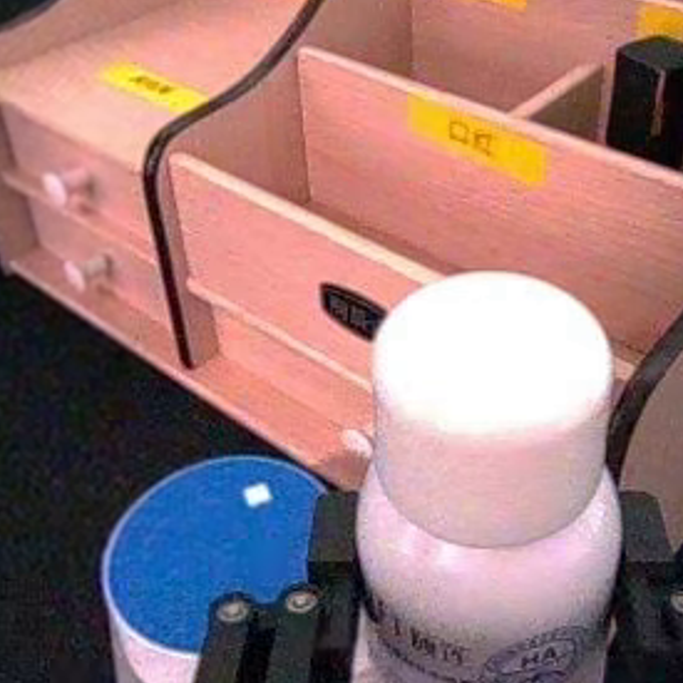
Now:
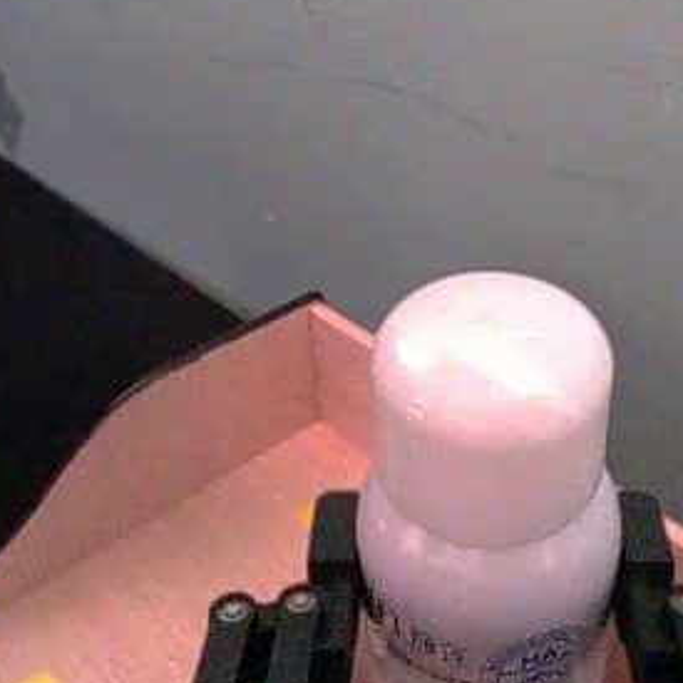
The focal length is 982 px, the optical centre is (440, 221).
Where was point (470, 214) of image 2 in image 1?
out of view
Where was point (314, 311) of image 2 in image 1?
out of view
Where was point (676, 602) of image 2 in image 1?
on the gripper
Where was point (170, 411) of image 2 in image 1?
out of view
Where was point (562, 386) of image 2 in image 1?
moved
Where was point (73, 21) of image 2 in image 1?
out of view
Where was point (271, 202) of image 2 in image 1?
out of view
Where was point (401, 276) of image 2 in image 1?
out of view
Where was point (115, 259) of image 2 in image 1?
out of view
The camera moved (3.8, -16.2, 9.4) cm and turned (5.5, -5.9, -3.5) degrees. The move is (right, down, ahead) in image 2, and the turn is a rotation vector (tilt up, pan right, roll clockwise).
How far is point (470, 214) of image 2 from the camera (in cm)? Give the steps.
Same point in image 1: out of view, so can't triangulate
Depth ~ 42.1 cm
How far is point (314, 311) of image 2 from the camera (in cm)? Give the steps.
Same point in image 1: out of view, so can't triangulate
Depth ~ 35.6 cm
